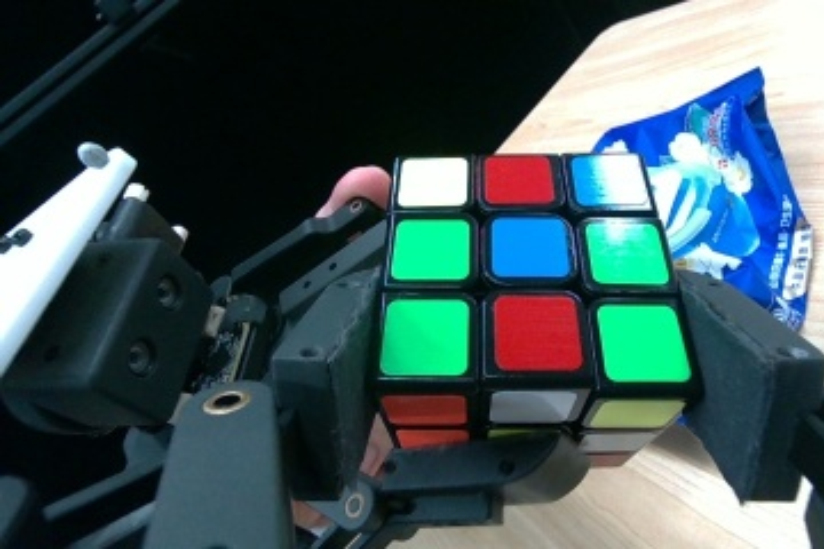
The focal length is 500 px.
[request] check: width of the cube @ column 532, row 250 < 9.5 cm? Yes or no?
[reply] yes
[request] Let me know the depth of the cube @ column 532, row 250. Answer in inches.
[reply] 3.7 in
